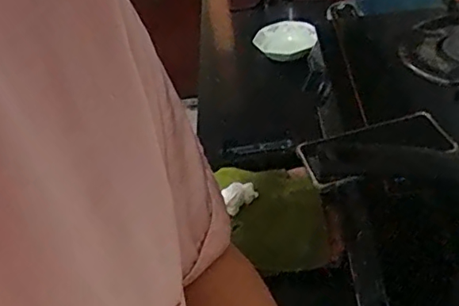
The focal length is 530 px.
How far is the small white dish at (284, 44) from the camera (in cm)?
98.1
